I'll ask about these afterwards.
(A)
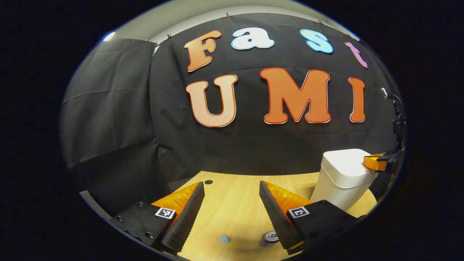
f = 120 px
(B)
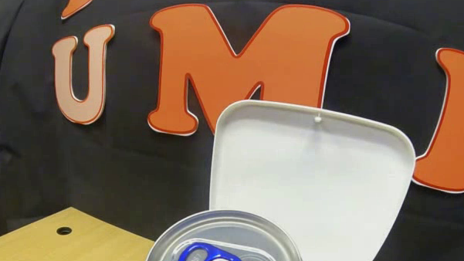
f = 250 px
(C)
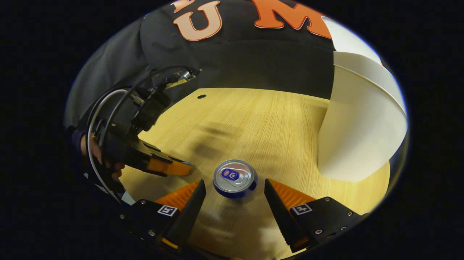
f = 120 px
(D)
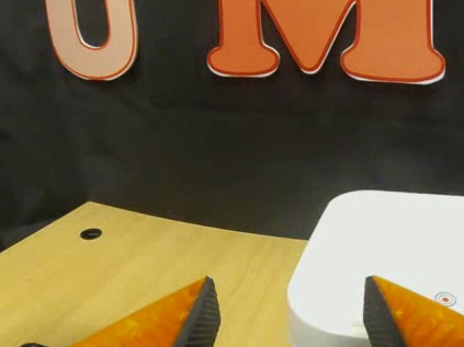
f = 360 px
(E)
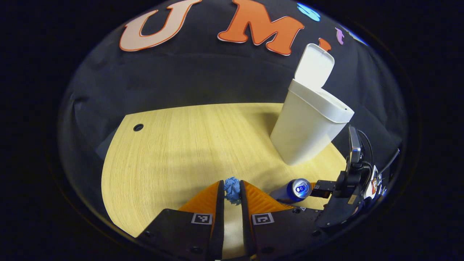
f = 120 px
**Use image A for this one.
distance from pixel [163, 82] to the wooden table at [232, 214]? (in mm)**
881

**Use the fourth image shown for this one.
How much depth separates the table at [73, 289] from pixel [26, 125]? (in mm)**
162

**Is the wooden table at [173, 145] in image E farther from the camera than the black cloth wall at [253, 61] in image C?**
No

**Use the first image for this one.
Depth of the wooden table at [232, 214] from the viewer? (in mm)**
355

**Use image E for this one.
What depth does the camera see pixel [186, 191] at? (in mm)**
231

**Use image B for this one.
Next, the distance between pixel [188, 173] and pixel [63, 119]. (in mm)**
417

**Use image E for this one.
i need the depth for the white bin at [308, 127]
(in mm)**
214

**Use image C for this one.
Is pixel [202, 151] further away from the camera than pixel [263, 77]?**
No

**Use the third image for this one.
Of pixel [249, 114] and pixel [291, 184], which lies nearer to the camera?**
pixel [291, 184]

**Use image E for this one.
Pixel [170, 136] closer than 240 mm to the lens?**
No

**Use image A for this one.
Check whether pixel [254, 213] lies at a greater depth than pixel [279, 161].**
No

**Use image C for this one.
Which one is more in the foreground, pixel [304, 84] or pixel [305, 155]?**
pixel [305, 155]

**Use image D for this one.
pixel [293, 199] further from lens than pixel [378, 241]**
Yes

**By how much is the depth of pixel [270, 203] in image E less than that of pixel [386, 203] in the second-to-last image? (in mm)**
226

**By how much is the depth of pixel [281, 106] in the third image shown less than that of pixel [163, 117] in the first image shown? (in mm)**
184

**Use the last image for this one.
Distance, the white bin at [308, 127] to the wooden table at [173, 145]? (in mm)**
356

